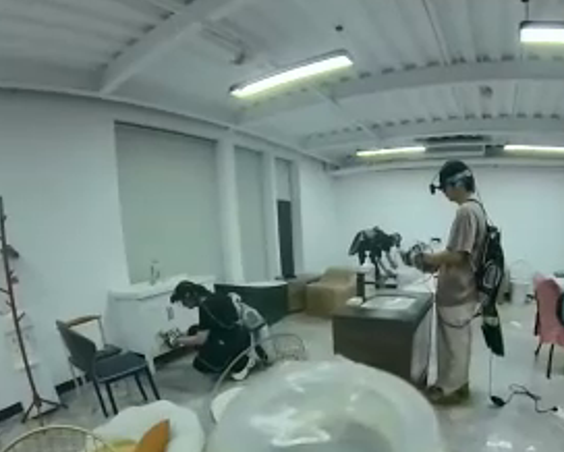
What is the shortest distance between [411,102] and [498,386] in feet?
12.440

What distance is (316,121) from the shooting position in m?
5.152

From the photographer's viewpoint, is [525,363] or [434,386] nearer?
[434,386]

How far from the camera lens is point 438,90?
3.767m

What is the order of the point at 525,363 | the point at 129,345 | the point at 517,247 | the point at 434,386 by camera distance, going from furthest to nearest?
the point at 517,247, the point at 129,345, the point at 525,363, the point at 434,386

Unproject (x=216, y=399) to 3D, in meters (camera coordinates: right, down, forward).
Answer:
(-0.335, 0.791, 1.319)

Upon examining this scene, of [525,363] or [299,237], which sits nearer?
[525,363]

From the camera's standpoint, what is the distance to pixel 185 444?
3.866 ft

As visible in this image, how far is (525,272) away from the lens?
485.3 cm

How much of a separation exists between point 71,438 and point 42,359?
0.955 m

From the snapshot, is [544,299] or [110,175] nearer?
[544,299]

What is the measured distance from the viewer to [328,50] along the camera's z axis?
10.066 ft

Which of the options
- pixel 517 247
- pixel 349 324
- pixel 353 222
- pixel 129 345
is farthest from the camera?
pixel 353 222

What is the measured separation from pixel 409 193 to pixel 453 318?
4.753 metres

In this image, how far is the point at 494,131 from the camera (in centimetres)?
428.2

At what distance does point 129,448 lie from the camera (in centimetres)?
131.3

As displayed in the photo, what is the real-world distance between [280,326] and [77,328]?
8.224ft

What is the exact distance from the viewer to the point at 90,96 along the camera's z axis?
3.116m

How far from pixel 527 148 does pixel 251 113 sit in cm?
425.3

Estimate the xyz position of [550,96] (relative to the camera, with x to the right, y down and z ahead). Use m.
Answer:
(3.201, -1.920, 3.249)

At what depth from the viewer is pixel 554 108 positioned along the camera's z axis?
3555 mm

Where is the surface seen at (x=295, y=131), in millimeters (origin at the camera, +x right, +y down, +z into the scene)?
(210, -1629, 5635)

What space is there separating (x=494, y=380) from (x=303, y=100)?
12.421 ft
